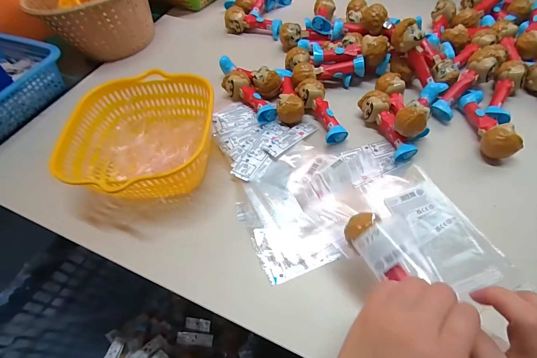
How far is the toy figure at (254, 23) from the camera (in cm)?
60.6
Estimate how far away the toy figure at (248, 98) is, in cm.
47.5
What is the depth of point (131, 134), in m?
0.376
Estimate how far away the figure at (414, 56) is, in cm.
45.7
